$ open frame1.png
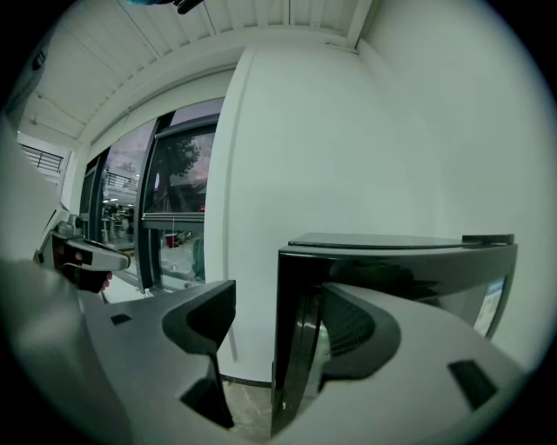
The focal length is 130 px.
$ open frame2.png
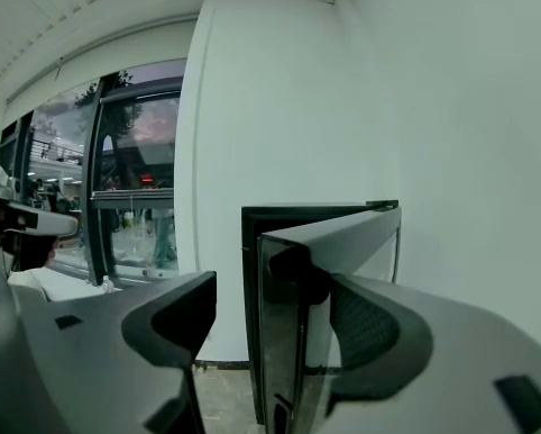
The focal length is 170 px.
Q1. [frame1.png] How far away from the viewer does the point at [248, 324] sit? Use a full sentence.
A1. The estimated depth of the point at [248, 324] from the camera is 502 mm.

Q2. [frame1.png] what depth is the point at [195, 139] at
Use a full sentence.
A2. The estimated depth of the point at [195, 139] from the camera is 873 mm.

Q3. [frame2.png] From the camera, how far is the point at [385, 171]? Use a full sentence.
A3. From where the picture was taken, the point at [385, 171] is about 712 mm away.

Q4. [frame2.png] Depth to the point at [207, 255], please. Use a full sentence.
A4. The z-distance from the camera to the point at [207, 255] is 796 mm.

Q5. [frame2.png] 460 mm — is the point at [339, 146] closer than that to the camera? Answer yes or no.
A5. no

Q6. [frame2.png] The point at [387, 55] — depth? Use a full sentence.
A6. The camera depth at the point at [387, 55] is 513 mm.

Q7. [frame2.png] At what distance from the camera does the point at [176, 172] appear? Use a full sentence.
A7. The point at [176, 172] appears at a camera distance of 729 mm.

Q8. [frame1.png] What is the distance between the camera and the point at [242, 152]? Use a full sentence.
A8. The camera is separated from the point at [242, 152] by 552 mm.

